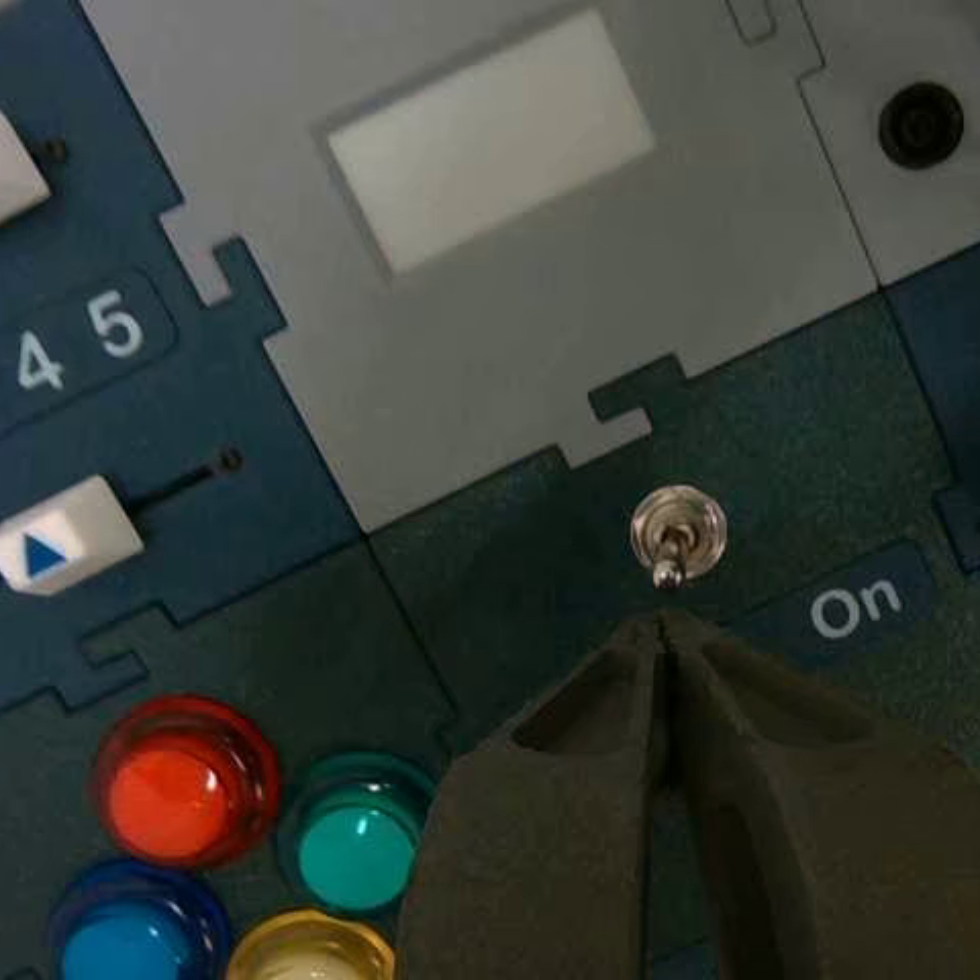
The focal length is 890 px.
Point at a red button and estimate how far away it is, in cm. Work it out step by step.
Pixel: (186, 770)
Opposite edges: (94, 781), (278, 781)
Span in pixels = 278 - 94 = 184 px
Physical span ≈ 3.0 cm
Distance from the camera = focal length · physical span / span in pixels = 890 · 3.0 / 184 = 14.5 cm
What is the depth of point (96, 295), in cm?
14.4
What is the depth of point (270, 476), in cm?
15.1
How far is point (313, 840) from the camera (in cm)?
15.3
